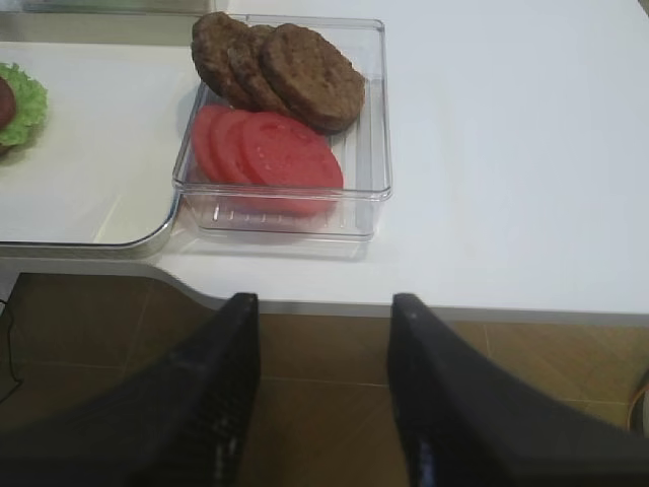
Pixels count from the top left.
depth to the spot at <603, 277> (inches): 12.8
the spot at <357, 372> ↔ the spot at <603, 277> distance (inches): 32.1
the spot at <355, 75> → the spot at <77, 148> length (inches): 8.7
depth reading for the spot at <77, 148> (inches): 14.9
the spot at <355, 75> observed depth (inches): 15.5
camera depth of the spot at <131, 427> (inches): 2.4
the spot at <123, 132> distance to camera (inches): 15.3
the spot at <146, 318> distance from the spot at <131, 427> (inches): 46.1
